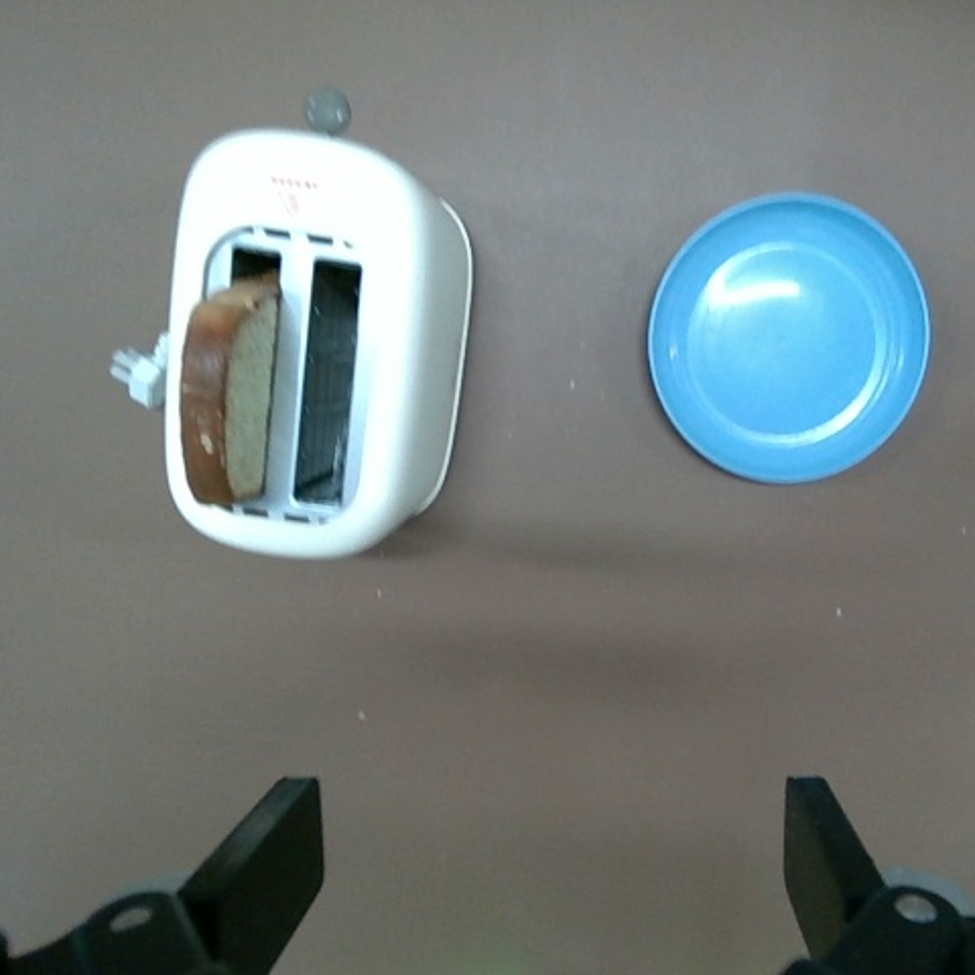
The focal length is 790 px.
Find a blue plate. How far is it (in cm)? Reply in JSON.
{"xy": [791, 313], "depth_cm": 56.4}
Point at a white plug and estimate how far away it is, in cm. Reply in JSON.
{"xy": [141, 370], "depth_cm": 53.5}
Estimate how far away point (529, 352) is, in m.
0.569
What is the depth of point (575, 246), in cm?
55.7
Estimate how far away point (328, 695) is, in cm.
60.9
